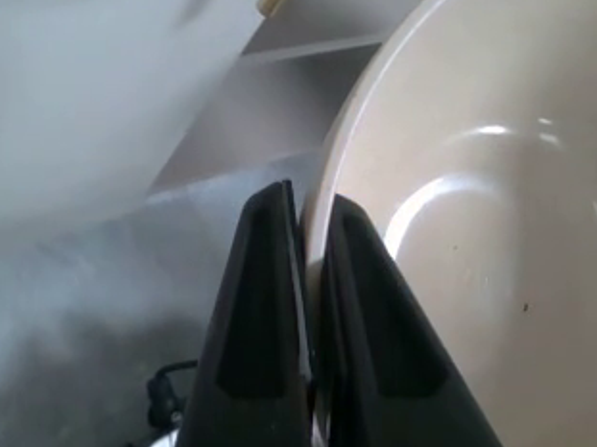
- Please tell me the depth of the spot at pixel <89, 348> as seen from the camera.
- It's 29.9 in away.
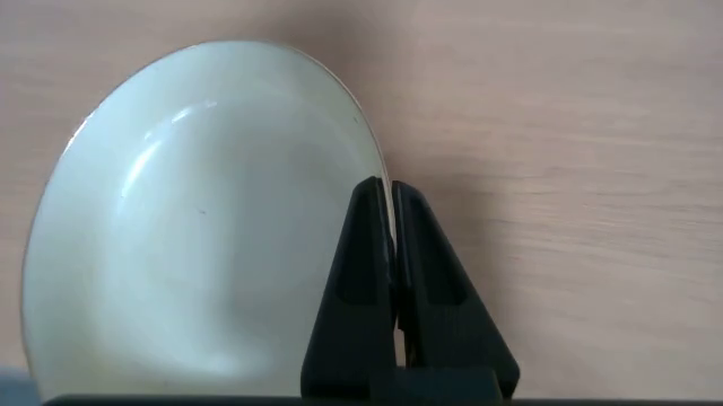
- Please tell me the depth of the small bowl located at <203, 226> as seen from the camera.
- It's 6.2 in away.
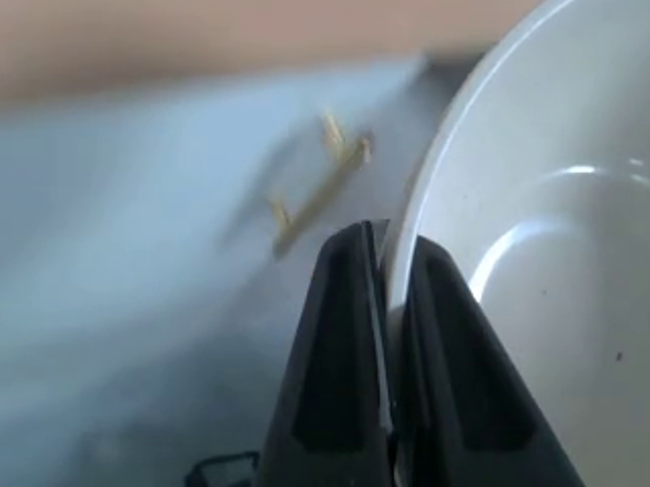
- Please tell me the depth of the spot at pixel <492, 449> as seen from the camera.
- It's 2.9 in away.
